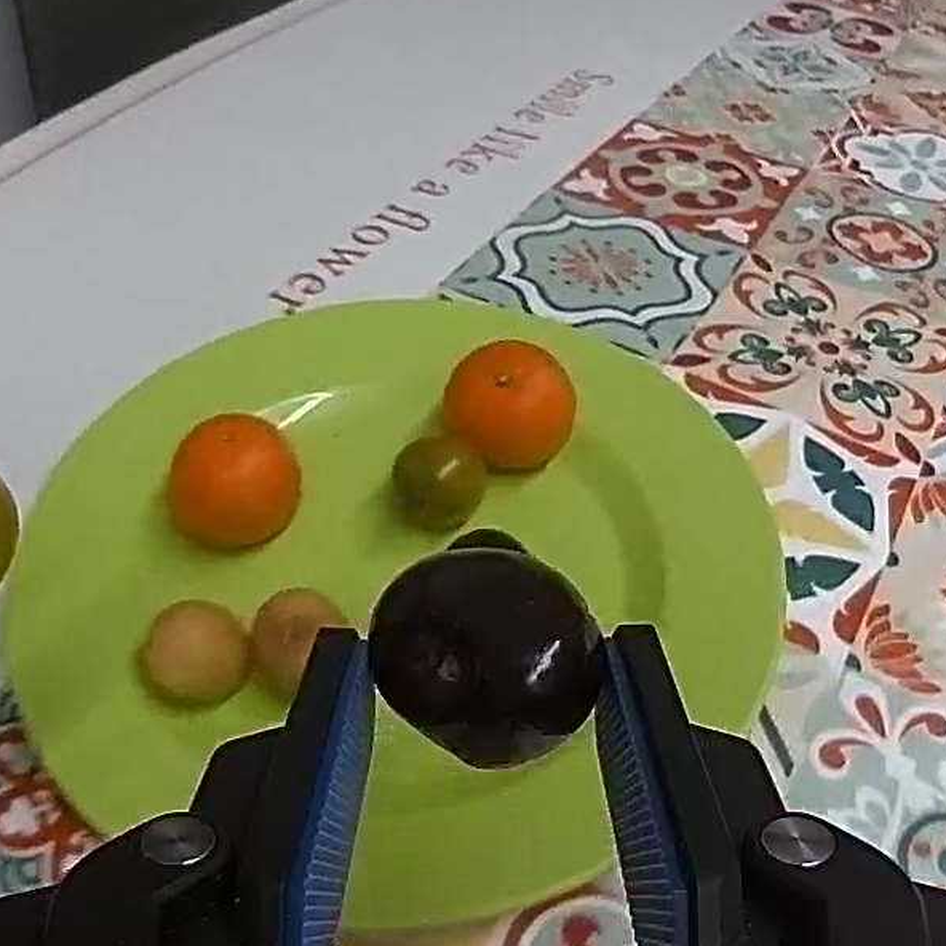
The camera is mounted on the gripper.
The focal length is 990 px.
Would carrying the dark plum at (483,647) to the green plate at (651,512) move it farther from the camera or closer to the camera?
farther

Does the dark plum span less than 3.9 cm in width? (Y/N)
Y

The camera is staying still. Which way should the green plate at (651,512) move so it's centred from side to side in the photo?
left

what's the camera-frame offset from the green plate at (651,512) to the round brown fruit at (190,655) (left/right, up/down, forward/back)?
left by 12.3 cm, down by 3.1 cm, back by 5.1 cm

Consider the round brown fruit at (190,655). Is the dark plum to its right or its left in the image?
right

